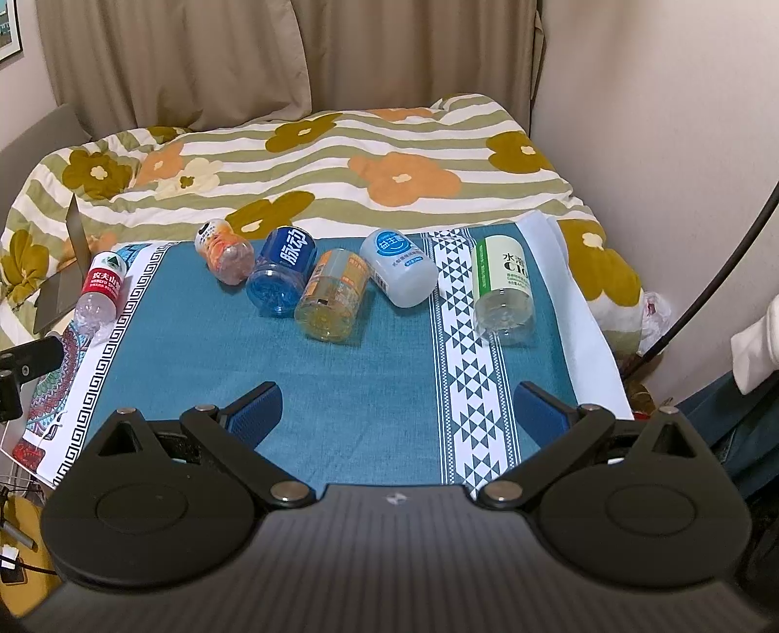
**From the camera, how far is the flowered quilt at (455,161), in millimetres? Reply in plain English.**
From where the picture was taken, the flowered quilt at (455,161) is about 927 millimetres away.

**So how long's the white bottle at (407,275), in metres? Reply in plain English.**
The estimate for the length of the white bottle at (407,275) is 0.091 metres.

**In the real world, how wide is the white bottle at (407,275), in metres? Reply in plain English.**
The breadth of the white bottle at (407,275) is about 0.057 metres.

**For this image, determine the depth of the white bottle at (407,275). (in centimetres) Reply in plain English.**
The range from the camera to the white bottle at (407,275) is 36.5 centimetres.

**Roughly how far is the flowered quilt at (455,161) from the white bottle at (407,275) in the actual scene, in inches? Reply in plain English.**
As the crow flies, the flowered quilt at (455,161) to the white bottle at (407,275) is 26.9 inches.

